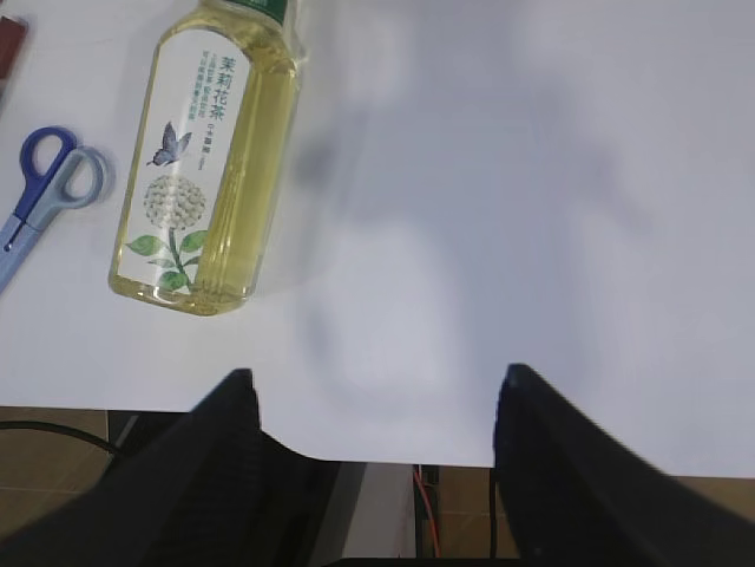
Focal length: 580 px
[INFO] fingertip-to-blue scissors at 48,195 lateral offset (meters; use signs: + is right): -0.178
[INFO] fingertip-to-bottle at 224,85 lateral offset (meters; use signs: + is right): -0.063
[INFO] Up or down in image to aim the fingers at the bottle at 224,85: up
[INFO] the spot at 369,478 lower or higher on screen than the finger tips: lower
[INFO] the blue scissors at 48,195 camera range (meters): 0.327
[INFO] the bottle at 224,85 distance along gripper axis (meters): 0.171
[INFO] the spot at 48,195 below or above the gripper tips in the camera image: above
